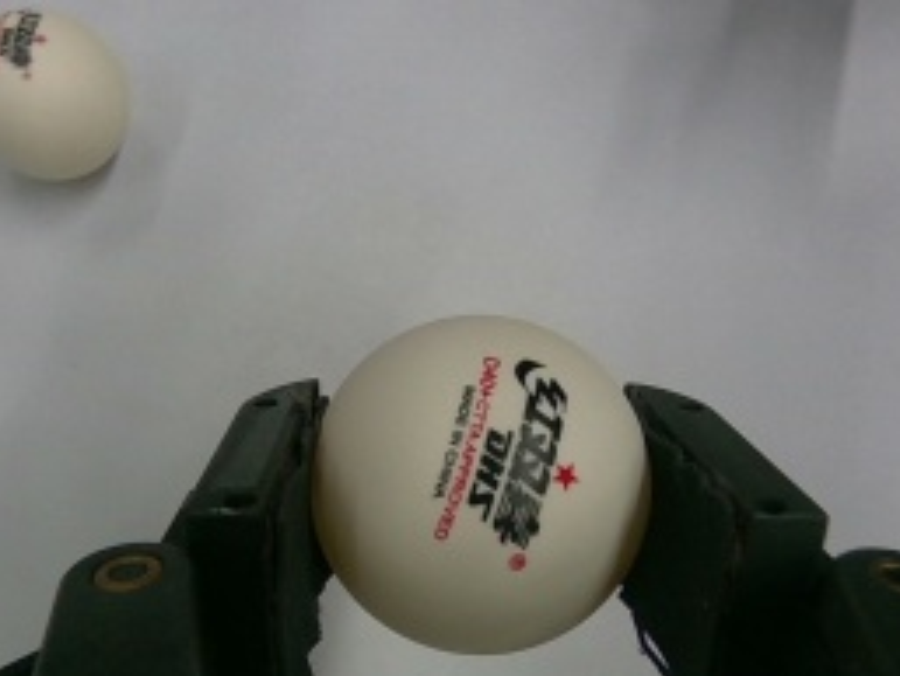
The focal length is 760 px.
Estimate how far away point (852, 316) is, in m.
0.221
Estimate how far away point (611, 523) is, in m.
0.068
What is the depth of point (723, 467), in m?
0.067
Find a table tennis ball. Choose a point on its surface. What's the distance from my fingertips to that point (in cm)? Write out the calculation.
Where the fingertips would meet: pixel (468, 464), depth ≈ 11.2 cm
Table tennis ball: pixel (478, 474), depth ≈ 6.5 cm
Ahead = object depth - fingertip depth = 6.5 - 11.2 = -4.7 cm
Right of the fingertips ≈ -0.4 cm
Down from the fingertips ≈ -0.2 cm
Distance = √(ahead² + right² + down²) = √((-4.7)² + (-0.4)² + (-0.2)²) = 4.7 cm
